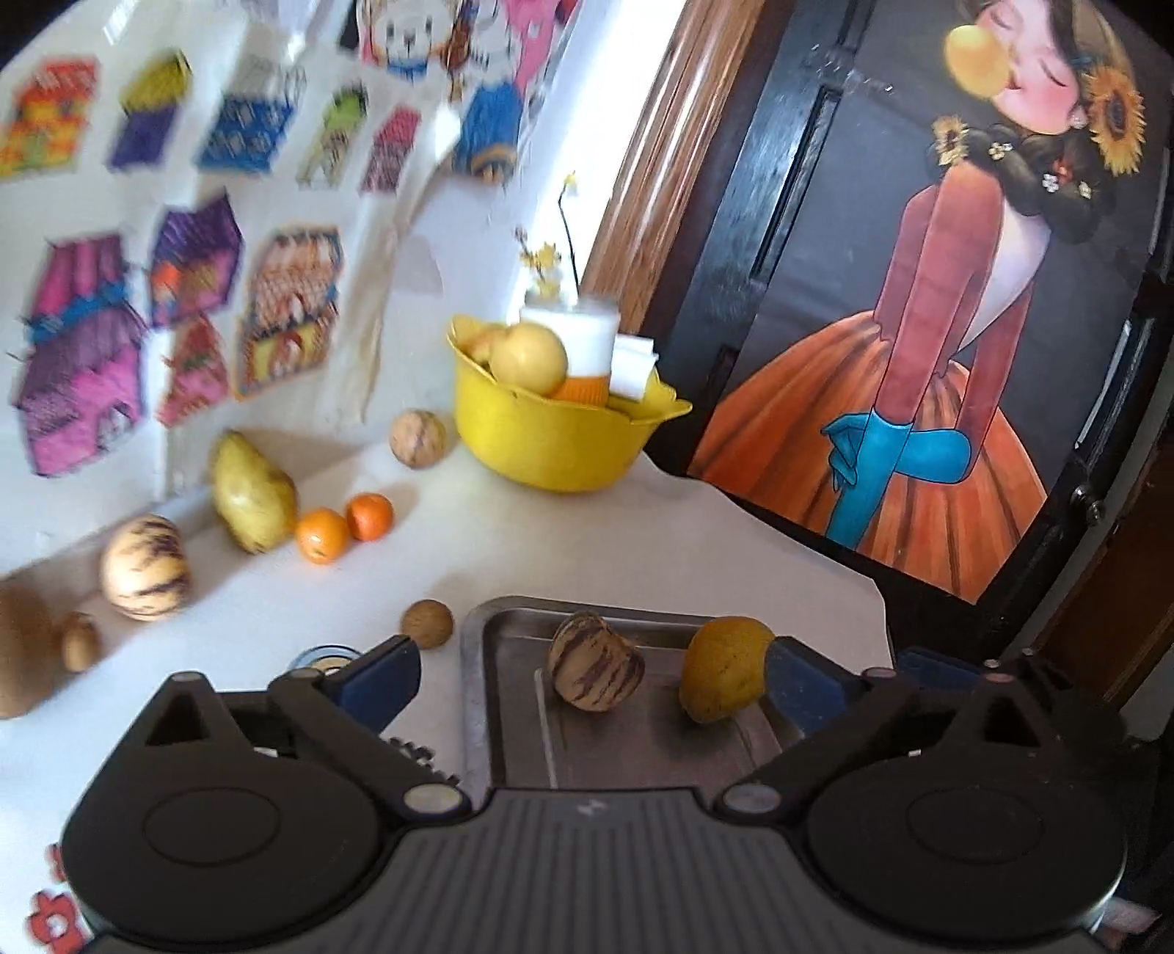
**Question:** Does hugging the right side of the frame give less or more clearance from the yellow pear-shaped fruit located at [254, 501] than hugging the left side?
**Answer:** More

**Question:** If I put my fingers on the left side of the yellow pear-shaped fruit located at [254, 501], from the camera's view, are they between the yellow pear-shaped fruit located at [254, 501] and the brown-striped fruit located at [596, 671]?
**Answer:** No

